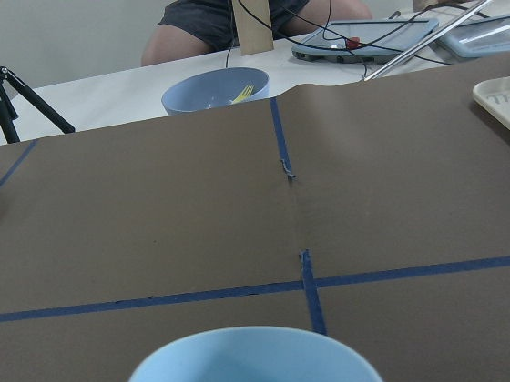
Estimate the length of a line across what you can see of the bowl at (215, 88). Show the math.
Actual size: about 19.6 cm
Edge pixels: (161, 99), (268, 78)
Size in the image = sqrt((268 - 161)^2 + (99 - 78)^2) = 109 px
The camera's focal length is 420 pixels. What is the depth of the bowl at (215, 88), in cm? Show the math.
Distance from the camera = focal length * actual size / size in the image = 420 * 19.6 / 109 = 75.5 cm
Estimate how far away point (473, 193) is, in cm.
40.0
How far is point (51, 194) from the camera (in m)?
0.54
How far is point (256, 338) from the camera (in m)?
0.20
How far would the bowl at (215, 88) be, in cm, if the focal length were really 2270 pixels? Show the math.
Distance from the camera = focal length * actual size / size in the image = 2270 * 19.6 / 109 = 408.2 cm
